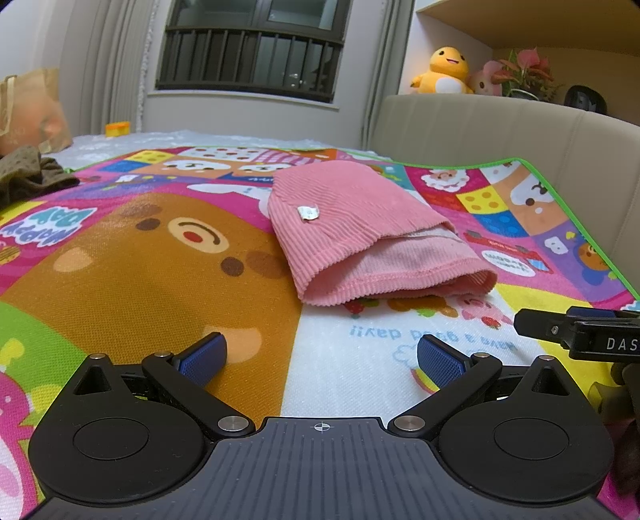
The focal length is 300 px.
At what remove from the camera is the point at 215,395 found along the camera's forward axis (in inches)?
4.90

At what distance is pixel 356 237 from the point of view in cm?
20.9

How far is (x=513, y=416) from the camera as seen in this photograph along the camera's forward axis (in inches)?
2.12

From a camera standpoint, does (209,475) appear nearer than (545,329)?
Yes

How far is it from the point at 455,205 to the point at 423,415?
60.3 centimetres

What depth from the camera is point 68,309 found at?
0.130 m

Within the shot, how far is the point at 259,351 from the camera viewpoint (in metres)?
0.159

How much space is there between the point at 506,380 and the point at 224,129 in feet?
7.336

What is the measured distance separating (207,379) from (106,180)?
18.73 inches

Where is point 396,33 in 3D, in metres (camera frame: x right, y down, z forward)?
(0.456, -1.410, 1.377)

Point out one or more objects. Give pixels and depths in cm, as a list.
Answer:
- colourful play mat [131, 272]: 16.9 cm
- beige padded headboard [499, 127]: 61.7 cm
- pink ribbed garment [359, 232]: 21.3 cm

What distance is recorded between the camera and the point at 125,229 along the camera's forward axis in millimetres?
200

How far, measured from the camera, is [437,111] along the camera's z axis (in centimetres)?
88.8

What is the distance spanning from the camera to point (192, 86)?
70.47 inches

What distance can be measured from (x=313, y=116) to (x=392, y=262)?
6.966 feet

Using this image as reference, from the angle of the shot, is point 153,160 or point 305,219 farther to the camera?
point 153,160

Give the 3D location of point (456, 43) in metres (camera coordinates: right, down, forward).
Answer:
(0.726, -1.195, 1.164)
